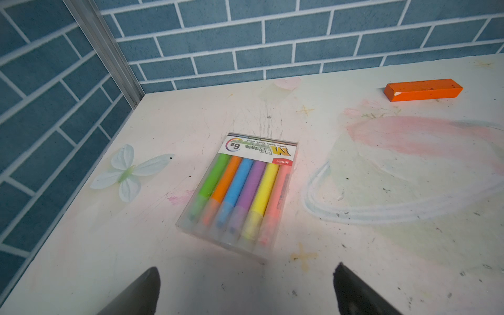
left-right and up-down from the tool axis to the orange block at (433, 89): right: 0.28 m / up: 0.07 m
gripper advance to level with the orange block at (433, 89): 0.22 m
